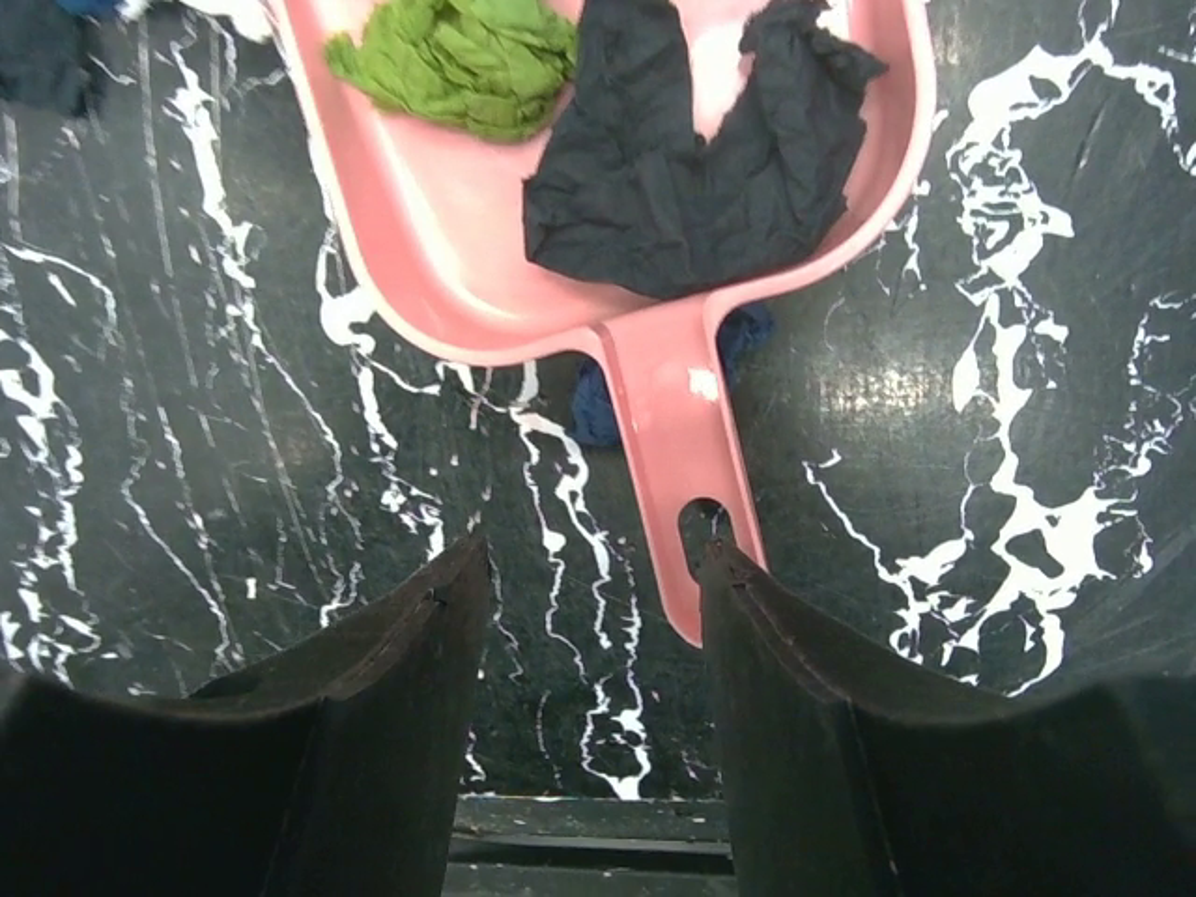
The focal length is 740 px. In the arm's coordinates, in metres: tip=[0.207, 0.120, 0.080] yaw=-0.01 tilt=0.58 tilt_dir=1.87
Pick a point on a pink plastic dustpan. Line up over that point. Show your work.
Pink plastic dustpan: pixel (425, 197)
Going straight down, the gripper lands at: (640, 450)
Error right in the image ≈ -0.061 m
Error up in the image ≈ 0.070 m
Image right, in the arm's axes = (cos(yaw), sin(yaw)) = (cos(-0.01), sin(-0.01)) = (1.000, -0.010)
Image up, in the arm's axes = (-sin(yaw), cos(yaw)) = (0.010, 1.000)
Move = error right * image right + error up * image up = -0.061 * (1.000, -0.010) + 0.070 * (0.010, 1.000) = (-0.060, 0.071) m
Goal = tip + move = (0.207, 0.120) + (-0.060, 0.071) = (0.147, 0.191) m
Length of the move = sqrt((-0.060)^2 + 0.071^2) = 0.093 m
Lined up already (within 0.02 m)? 0.093 >= 0.02, so no
